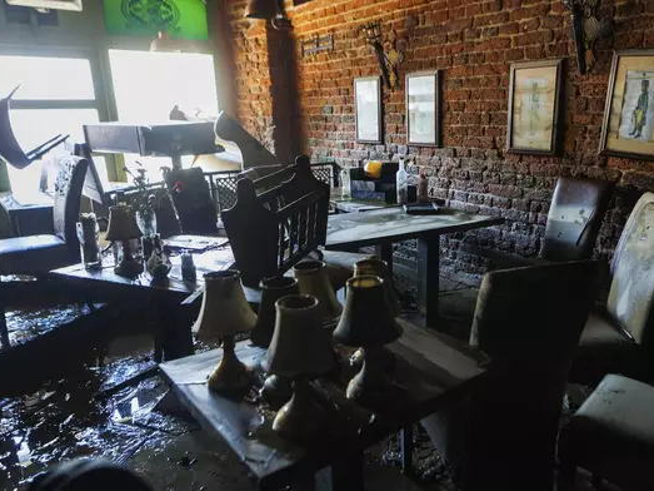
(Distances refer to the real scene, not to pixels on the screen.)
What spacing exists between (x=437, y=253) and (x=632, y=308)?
1389 millimetres

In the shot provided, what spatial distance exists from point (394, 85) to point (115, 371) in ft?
9.98

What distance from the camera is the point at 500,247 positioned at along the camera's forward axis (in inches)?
148

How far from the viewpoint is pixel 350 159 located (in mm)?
5037

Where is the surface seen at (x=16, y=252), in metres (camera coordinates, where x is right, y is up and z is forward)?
(-2.01, -0.04, 3.45)

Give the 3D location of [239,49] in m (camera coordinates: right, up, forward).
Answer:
(-0.98, 2.20, 5.85)

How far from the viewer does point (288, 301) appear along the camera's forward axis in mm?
1220

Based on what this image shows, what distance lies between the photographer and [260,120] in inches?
225

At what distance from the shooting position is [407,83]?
4.23 metres

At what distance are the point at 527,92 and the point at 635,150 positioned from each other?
2.69ft

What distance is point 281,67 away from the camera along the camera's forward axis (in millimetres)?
5468

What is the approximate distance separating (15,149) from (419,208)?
3.14 meters

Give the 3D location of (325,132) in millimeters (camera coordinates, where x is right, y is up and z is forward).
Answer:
(-10, 1156, 5283)

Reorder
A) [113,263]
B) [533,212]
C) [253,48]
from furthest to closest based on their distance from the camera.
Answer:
[253,48] → [533,212] → [113,263]

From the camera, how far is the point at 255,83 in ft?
18.6

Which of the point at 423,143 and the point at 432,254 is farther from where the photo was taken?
the point at 423,143

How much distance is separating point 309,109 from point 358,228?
2.67 m

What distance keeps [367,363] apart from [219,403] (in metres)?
0.39

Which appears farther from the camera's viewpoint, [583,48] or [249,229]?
[583,48]

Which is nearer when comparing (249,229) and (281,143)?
(249,229)

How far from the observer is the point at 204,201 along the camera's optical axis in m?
3.57

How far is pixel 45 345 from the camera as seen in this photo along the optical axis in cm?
321

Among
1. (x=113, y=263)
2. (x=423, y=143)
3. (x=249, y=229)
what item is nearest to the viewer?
(x=249, y=229)
